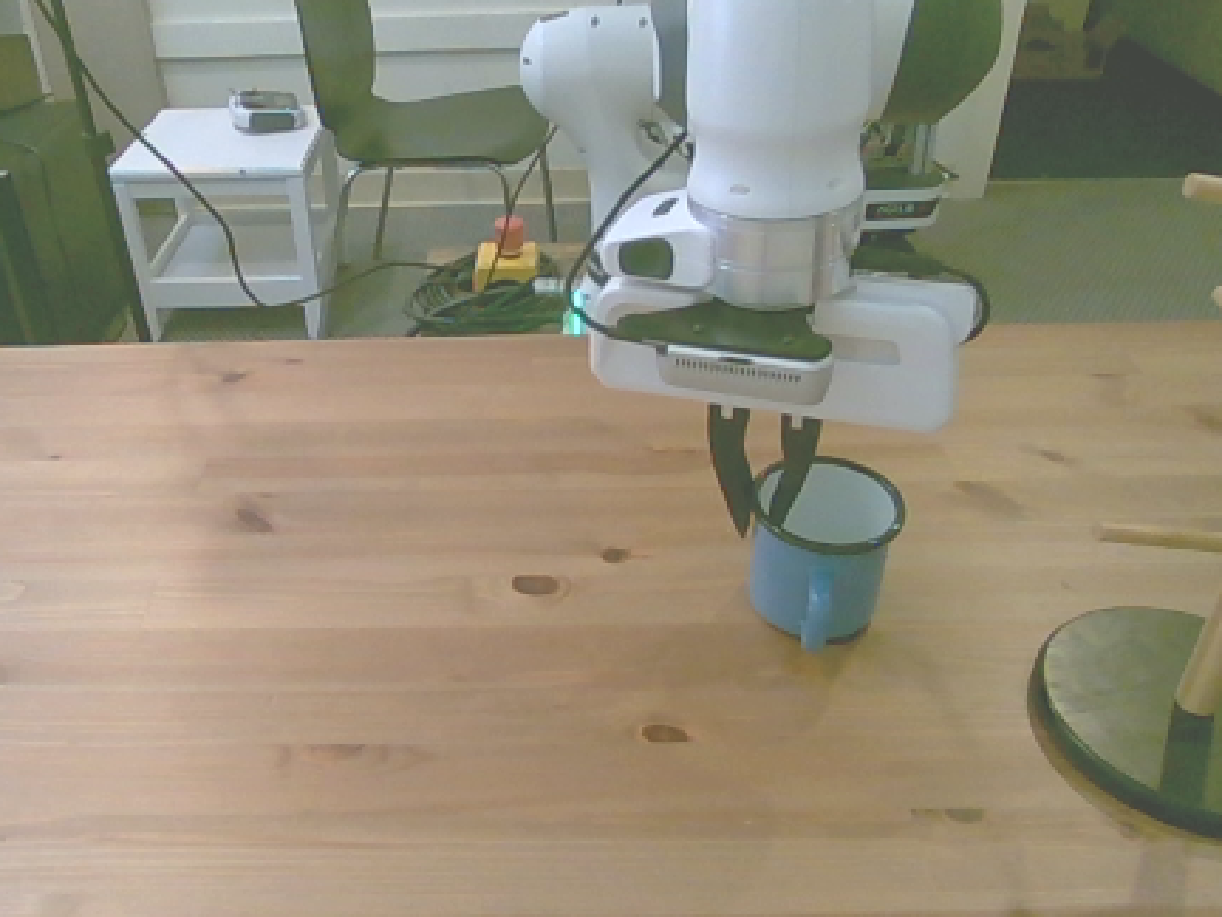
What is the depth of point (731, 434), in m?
0.639
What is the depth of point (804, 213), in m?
0.524
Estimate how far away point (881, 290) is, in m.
0.561
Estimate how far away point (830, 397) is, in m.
0.592
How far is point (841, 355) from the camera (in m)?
0.578
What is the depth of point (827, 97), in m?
0.496
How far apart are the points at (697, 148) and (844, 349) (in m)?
0.131
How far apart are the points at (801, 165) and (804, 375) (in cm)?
12.3
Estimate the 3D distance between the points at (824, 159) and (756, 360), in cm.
12.2
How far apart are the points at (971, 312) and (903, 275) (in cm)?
3.7
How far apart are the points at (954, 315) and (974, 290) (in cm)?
1.6
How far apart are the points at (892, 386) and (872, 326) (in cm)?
3.5
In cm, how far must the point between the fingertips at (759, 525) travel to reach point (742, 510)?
1.7
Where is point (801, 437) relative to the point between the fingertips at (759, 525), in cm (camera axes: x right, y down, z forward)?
0.9, -5.5, -5.8
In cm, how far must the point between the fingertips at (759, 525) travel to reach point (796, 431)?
8.3
